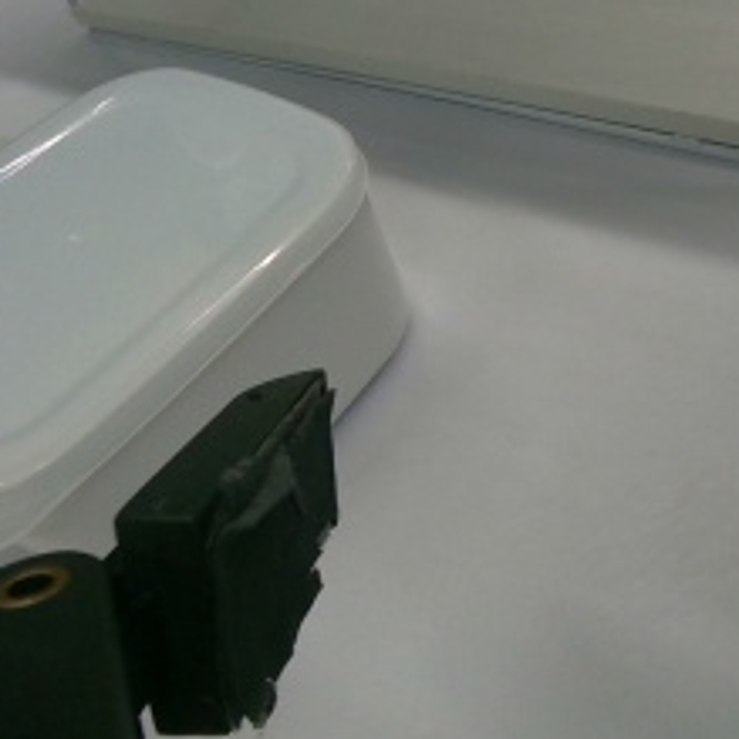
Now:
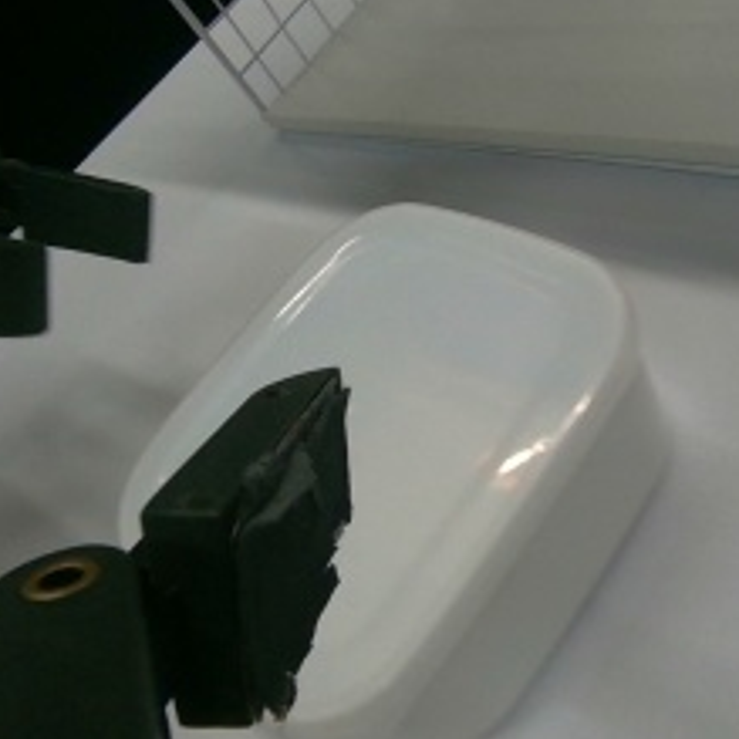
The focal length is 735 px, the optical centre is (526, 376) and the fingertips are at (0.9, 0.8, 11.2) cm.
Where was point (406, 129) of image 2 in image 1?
[216, 39]
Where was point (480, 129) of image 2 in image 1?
[286, 46]
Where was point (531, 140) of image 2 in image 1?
[333, 61]
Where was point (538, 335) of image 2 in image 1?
[269, 180]
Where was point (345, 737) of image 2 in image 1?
out of view
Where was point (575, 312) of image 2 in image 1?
[309, 160]
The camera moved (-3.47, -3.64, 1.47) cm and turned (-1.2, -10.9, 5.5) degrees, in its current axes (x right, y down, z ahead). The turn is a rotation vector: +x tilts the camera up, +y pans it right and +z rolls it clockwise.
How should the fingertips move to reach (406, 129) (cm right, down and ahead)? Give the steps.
In image 1: (216, 39)
Lens distortion: small
Corrected for the turn = (216, 39) rotated by (1.2, 10.9, -5.5) degrees = (339, 65)
Shift in x = 339 - 406 = -67 px
Pixels from centre = 339 - 526 = -187 px
Depth = (focal length * move right - pixels from centre * move ahead) / shift = (735 * (-3.47) - (-187) * 1.47) / (-67) = (-2550.45 - (-274.89)) / (-67) = -2275.56 / (-67) = 34.0 cm
Right of the camera = (x - centre x) * depth / focal length = (406 - 526) * 34.0 / 735 = -5.6 cm
Down from the camera = (y - centre y) * depth / focal length = (129 - 376) * 34.0 / 735 = -11.4 cm
From the fingertips = (right, down, depth) - fingertips = (-5.6, -11.4, 34.0) - (0.9, 0.8, 11.2) = (-6.5, -12.2, 22.8) cm
Between the fingers? no
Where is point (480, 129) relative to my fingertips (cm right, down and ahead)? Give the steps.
In image 1: (286, 46)
Lens distortion: small
Corrected for the turn = (286, 46) rotated by (1.2, 10.9, -5.5) degrees = (402, 60)
Shift in x = 402 - 480 = -78 px
Pixels from centre = 402 - 526 = -124 px
Depth = (focal length * move right - pixels from centre * move ahead) / shift = (735 * (-3.47) - (-124) * 1.47) / (-78) = (-2550.45 - (-182.28)) / (-78) = -2368.17 / (-78) = 30.4 cm
Right of the camera = (x - centre x) * depth / focal length = (480 - 526) * 30.4 / 735 = -1.9 cm
Down from the camera = (y - centre y) * depth / focal length = (129 - 376) * 30.4 / 735 = -10.2 cm
From the fingertips = (right, down, depth) - fingertips = (-1.9, -10.2, 30.4) - (0.9, 0.8, 11.2) = (-2.8, -11.0, 19.2) cm
Between the fingers? no
